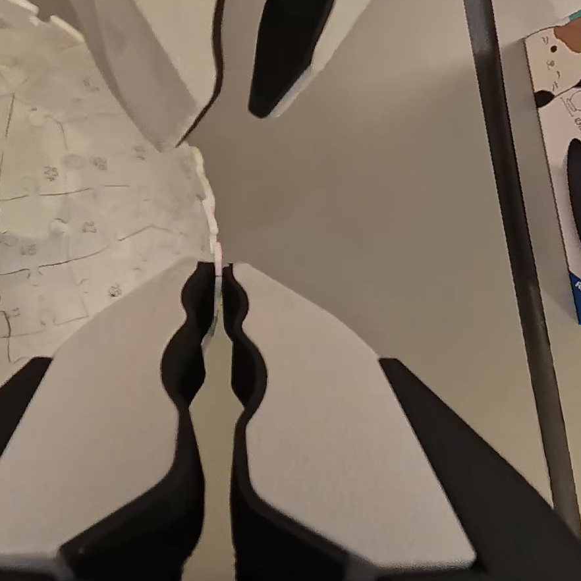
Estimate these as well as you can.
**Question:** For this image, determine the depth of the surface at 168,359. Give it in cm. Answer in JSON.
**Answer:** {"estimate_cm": 9.1}

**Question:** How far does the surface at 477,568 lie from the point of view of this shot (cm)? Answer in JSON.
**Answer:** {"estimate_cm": 6.5}

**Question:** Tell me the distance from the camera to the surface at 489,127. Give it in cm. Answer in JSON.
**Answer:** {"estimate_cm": 34.7}

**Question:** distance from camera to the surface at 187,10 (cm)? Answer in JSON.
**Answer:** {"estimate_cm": 8.2}

